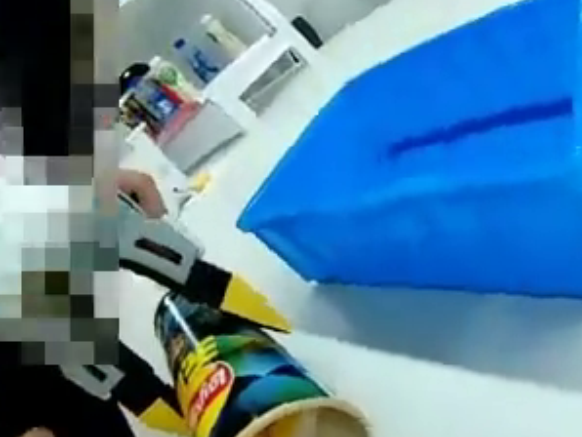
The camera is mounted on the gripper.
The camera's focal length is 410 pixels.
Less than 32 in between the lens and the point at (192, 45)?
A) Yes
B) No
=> B
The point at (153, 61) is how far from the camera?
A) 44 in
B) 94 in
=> A
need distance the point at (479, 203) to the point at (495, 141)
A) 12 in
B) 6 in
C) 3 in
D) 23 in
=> B
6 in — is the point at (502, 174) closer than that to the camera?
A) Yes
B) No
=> A
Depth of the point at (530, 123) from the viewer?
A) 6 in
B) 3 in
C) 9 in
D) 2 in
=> C
